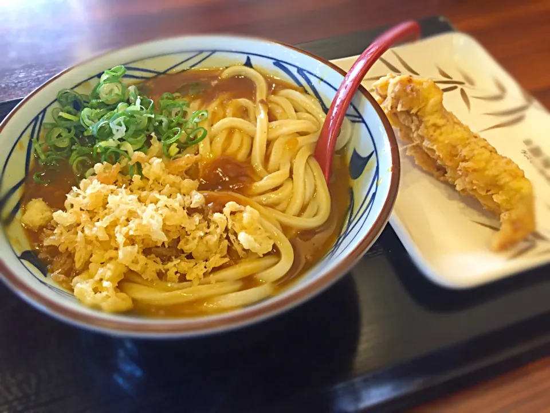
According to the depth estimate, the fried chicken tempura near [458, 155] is thirty-six centimetres from the camera.
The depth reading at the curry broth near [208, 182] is thirty-four centimetres.
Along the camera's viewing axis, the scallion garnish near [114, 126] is thirty-three centimetres out.
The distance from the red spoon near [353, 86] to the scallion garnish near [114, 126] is twelve centimetres.
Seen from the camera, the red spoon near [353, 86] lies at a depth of thirty-three centimetres.
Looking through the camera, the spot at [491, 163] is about thirty-five centimetres away.
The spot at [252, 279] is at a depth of thirty-one centimetres.
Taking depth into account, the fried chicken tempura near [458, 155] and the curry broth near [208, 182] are thirteen centimetres apart.
